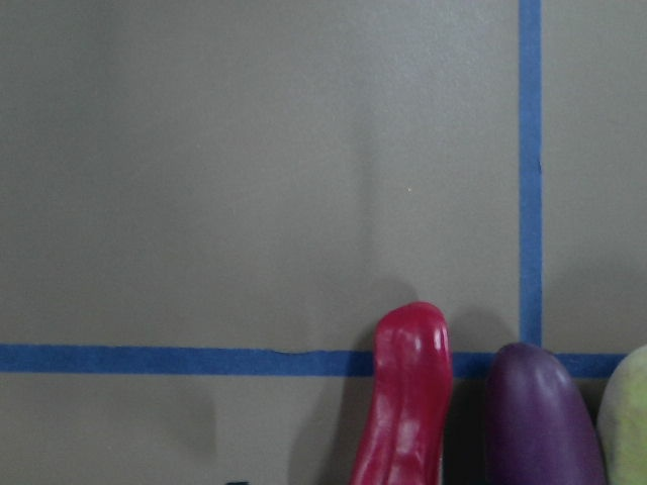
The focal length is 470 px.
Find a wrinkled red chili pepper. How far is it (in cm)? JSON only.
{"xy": [400, 445], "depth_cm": 16.2}
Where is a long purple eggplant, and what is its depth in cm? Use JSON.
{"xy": [540, 431], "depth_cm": 15.5}
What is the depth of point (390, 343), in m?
0.17
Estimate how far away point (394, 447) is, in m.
0.16
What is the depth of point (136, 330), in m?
0.17
